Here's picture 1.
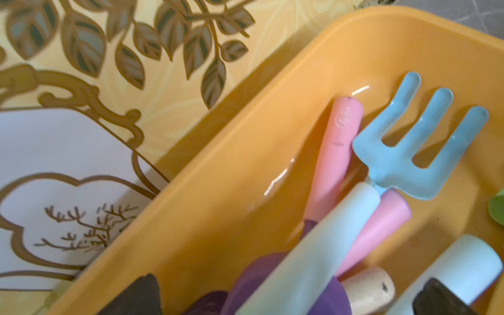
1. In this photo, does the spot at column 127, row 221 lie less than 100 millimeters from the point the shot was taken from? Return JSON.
{"result": false}
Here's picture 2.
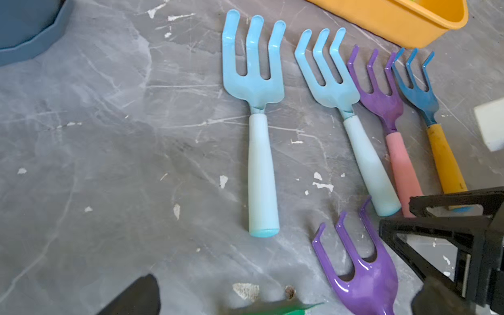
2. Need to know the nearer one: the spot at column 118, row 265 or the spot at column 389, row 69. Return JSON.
{"result": "spot at column 118, row 265"}
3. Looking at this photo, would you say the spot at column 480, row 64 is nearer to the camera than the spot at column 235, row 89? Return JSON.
{"result": false}
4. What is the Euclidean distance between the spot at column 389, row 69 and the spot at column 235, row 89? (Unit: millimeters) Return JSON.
{"result_mm": 222}
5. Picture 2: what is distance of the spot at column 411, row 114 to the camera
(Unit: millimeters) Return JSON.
{"result_mm": 338}
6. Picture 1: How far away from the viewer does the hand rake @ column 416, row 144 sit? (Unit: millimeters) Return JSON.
{"result_mm": 192}
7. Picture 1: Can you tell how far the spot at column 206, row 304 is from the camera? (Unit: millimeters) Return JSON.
{"result_mm": 190}
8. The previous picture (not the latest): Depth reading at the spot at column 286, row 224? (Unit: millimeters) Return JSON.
{"result_mm": 208}
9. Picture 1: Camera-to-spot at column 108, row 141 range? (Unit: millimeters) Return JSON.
{"result_mm": 201}
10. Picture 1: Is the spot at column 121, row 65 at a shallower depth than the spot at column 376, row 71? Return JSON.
{"result": true}
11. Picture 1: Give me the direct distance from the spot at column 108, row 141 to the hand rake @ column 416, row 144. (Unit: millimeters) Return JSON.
{"result_mm": 223}
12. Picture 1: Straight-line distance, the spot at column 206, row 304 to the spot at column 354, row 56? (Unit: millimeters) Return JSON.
{"result_mm": 198}
